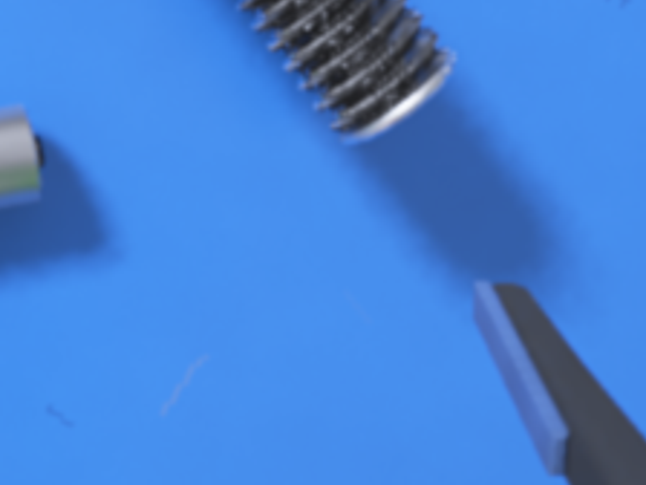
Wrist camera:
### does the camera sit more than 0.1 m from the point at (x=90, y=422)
Yes.

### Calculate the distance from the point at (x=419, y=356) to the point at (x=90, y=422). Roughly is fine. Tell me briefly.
About 0.05 m apart.

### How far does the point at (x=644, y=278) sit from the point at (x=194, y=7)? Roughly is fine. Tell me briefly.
0.09 m or so.

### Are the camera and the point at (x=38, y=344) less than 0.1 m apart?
No.

